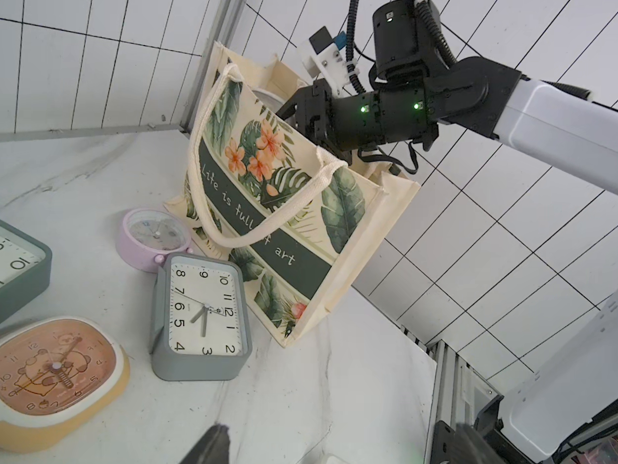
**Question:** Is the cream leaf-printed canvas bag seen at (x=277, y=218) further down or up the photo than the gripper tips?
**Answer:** up

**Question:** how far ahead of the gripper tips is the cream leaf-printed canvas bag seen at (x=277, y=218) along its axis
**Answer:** 288 mm

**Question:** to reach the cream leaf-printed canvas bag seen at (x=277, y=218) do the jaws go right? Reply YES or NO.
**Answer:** NO

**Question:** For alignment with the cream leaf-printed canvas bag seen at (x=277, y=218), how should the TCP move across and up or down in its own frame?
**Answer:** left 62 mm; down 53 mm

